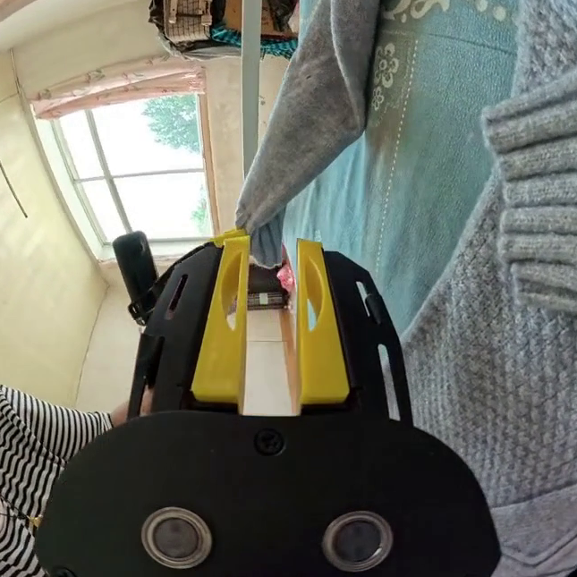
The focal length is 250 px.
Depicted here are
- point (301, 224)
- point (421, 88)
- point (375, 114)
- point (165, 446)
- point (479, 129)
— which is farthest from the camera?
point (301, 224)

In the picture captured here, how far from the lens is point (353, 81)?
0.426 feet

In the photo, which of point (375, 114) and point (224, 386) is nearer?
point (224, 386)

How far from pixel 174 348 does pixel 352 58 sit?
0.194 meters

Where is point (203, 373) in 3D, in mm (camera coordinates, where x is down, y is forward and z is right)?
(24, 66, -23)

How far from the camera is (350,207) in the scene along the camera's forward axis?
0.679 ft

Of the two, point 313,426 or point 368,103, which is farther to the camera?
point 368,103

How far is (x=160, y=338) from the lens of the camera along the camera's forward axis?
0.237ft

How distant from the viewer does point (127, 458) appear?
0.139ft

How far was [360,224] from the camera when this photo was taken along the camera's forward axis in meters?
0.191

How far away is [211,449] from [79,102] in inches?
124.82

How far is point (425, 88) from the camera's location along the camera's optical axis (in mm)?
90

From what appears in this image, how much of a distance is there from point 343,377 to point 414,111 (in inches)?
5.26

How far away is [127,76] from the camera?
4.807ft

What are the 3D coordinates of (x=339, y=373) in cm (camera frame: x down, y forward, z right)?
(2.4, 7.0, 1.4)

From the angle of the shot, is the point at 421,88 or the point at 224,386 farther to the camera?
the point at 421,88

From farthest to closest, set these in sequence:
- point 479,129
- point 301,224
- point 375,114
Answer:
point 301,224
point 375,114
point 479,129

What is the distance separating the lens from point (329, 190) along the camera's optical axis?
25.0 cm

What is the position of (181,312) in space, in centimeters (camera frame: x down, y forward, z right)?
(0.9, 7.9, -3.5)

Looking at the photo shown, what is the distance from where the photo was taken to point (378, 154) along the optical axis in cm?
15.0

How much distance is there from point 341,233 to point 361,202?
49 millimetres

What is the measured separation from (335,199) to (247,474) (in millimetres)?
235

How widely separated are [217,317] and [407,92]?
150mm
